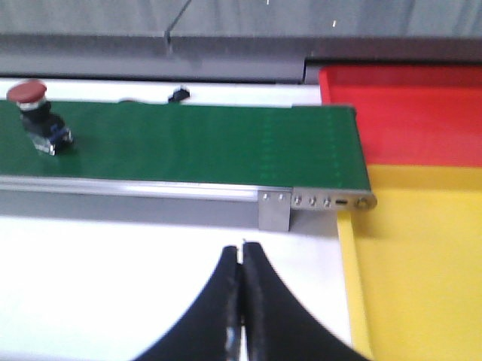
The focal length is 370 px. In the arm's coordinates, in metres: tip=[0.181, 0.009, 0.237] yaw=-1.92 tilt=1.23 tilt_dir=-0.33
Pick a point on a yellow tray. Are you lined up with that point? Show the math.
Yellow tray: at (422, 263)
Going straight down, the gripper lands: below the picture
Gap right in the picture ≈ 0.166 m
Gap up in the picture ≈ 0.157 m
Picture right, in the arm's axes = (cos(yaw), sin(yaw)) = (cos(-1.92), sin(-1.92)) = (-0.342, -0.940)
Picture up, in the arm's axes = (-sin(yaw), cos(yaw)) = (0.940, -0.342)
Move = gap right × picture right + gap up × picture up = 0.166 × (-0.342, -0.940) + 0.157 × (0.940, -0.342) = (0.091, -0.210) m
Goal = tip + move = (0.181, 0.009) + (0.091, -0.210) = (0.272, -0.201) m
Length of the move = √(0.091² + (-0.210)²) = 0.229 m
Lined up (within 0.02 m)? 0.229 ≥ 0.02, so no
